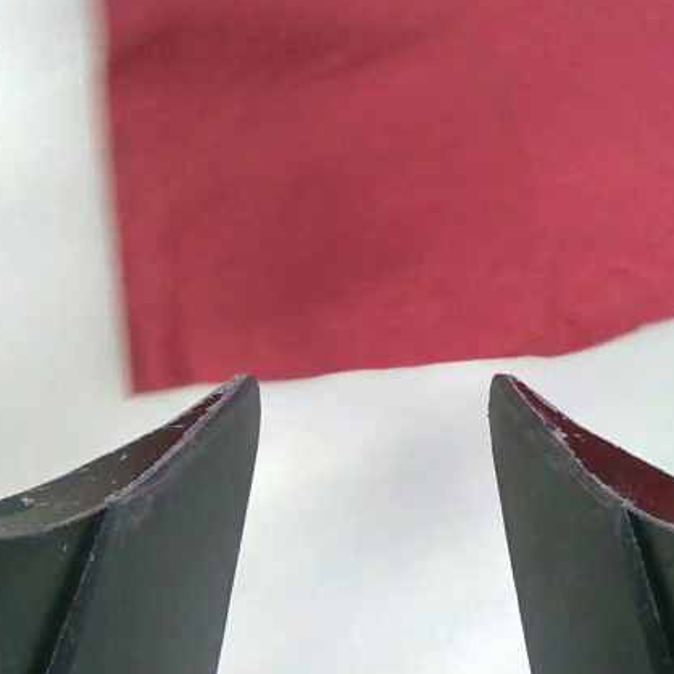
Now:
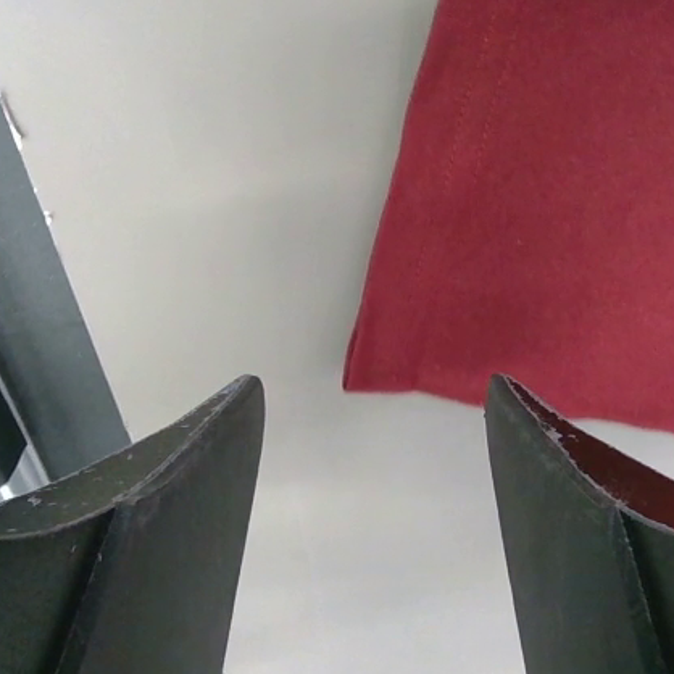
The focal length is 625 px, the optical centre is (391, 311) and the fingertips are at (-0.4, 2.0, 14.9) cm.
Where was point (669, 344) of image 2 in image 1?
[372, 300]
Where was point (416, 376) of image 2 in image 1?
[190, 372]
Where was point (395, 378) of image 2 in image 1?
[173, 376]
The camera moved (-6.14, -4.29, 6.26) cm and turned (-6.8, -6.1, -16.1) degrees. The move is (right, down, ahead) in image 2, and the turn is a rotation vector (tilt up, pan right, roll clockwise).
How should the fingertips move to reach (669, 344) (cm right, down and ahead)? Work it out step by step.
Match in image 1: (372, 300)
Lens distortion: small
Corrected for the turn = (372, 300) rotated by (6.8, 6.1, 16.1) degrees = (452, 231)
Parallax in x = 452 − 669 = -217 px
Pixels from centre = 452 − 391 = 61 px
Depth = (focal length × move right − pixels from centre × move ahead) ÷ parallax = (625 × (-6.14) − 61 × 6.26) ÷ (-217) = (-3837.5 − 381.86) ÷ (-217) = -4219.36 ÷ (-217) = 19.4 cm
Right of the camera = (x − centre x) × depth ÷ focal length = (669 − 391) × 19.4 ÷ 625 = 8.6 cm
Down from the camera = (y − centre y) × depth ÷ focal length = (344 − 311) × 19.4 ÷ 625 = 1.0 cm
Offset = (right, down, depth) − fingertips = (8.6, 1.0, 19.4) − (-0.4, 2.0, 14.9) = (9.0, -1.0, 4.5) cm
Between the fingers? no
